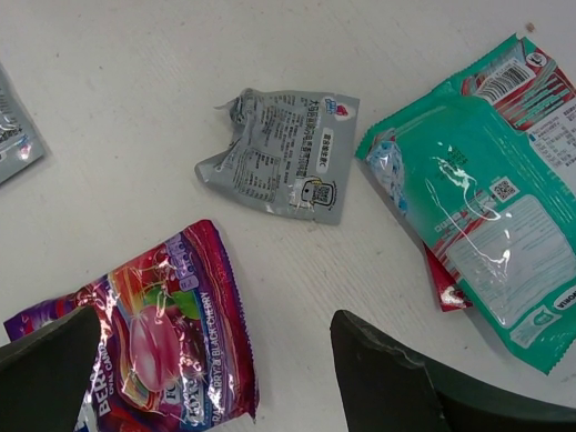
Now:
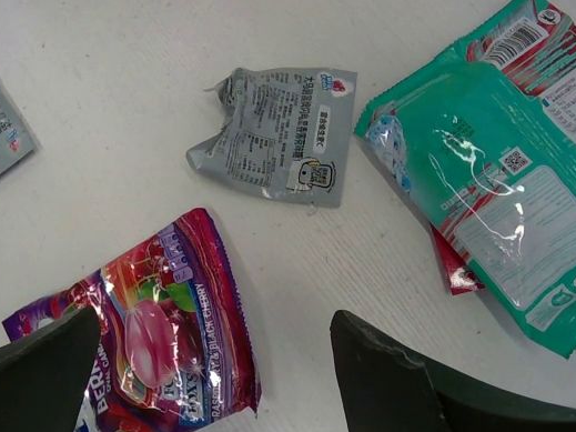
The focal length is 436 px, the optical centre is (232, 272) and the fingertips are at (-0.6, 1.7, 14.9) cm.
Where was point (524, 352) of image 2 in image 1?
[507, 368]
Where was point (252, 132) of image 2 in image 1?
[259, 150]
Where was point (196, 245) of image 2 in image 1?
[202, 255]
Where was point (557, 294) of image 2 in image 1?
[539, 314]
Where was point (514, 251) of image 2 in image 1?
[501, 273]
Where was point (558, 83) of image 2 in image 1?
[544, 120]
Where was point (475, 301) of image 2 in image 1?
[463, 318]
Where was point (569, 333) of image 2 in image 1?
[549, 351]
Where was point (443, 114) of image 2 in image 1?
[439, 143]
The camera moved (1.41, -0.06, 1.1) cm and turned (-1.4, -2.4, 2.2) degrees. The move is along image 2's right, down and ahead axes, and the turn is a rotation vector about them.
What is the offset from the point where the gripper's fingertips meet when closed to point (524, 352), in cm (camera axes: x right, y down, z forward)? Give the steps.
Same point in image 1: (507, 368)
Lens distortion: small
Corrected for the turn = (507, 368) rotated by (1.4, 2.4, -2.2) degrees = (535, 348)
Shift in x = 535 - 524 = 11 px
Pixels from centre = 535 - 232 = 303 px
Depth = (focal length · move right - pixels from centre · move ahead) / shift = (436 · 1.41 - 303 · 1.1) / 11 = (614.76 - 333.3) / 11 = 281.46 / 11 = 25.6 cm
Right of the camera ≈ 17.4 cm
Down from the camera ≈ 4.8 cm
From the fingertips = (right, down, depth) - fingertips = (17.4, 4.8, 25.6) - (-0.6, 1.7, 14.9) = (18.0, 3.1, 10.7) cm
Between the fingers? no
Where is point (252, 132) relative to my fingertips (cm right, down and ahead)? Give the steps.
Same point in image 1: (259, 150)
Lens distortion: small
Corrected for the turn = (259, 150) rotated by (1.4, 2.4, -2.2) degrees = (273, 137)
Shift in x = 273 - 252 = 21 px
Pixels from centre = 273 - 232 = 41 px
Depth = (focal length · move right - pixels from centre · move ahead) / shift = (436 · 1.41 - 41 · 1.1) / 21 = (614.76 - 45.1) / 21 = 569.66 / 21 = 27.1 cm
Right of the camera = (x - centre x) · depth / focal length = (252 - 232) · 27.1 / 436 = 1.2 cm
Down from the camera = (y - centre y) · depth / focal length = (132 - 272) · 27.1 / 436 = -8.7 cm
From the fingertips = (right, down, depth) - fingertips = (1.2, -8.7, 27.1) - (-0.6, 1.7, 14.9) = (1.8, -10.4, 12.2) cm
Between the fingers? no
